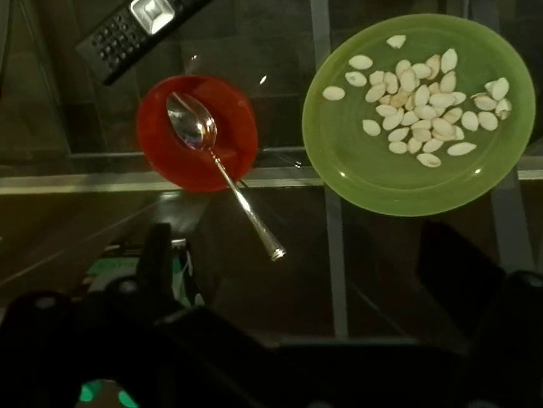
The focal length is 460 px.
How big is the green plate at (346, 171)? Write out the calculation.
True span ≈ 18.2 cm
Opposite edges: (418, 14), (418, 216)
Span in the image = 216 - 14 = 202 px
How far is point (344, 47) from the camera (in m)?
0.395
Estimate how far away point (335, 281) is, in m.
0.548
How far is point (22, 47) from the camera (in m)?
1.331
